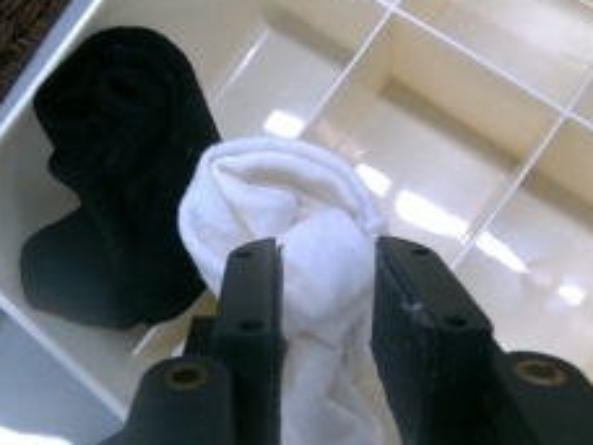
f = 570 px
Q1. Pick the nearer of the surface at (58,40) and the surface at (162,256).
(A) the surface at (162,256)
(B) the surface at (58,40)
A1. (A) the surface at (162,256)

Q2. does the camera sit more than 0.07 meters from the surface at (27,238)
(A) Yes
(B) No
A2. (A) Yes

Q3. Distance of the surface at (55,383) from camera < 0.41 meters?
(A) No
(B) Yes
A3. (B) Yes

Q4. the depth at the surface at (383,167)?
(A) 0.207 meters
(B) 0.095 meters
(C) 0.453 meters
(D) 0.043 meters
A4. (A) 0.207 meters

Q5. From this vantage point, how far off is the surface at (282,126)?
(A) 0.315 meters
(B) 0.148 meters
(C) 0.216 meters
(D) 0.101 meters
A5. (C) 0.216 meters

Q6. Tell me the distance from the viewpoint to the surface at (318,22).
(A) 0.211 meters
(B) 0.130 meters
(C) 0.554 meters
(D) 0.342 meters
A6. (A) 0.211 meters

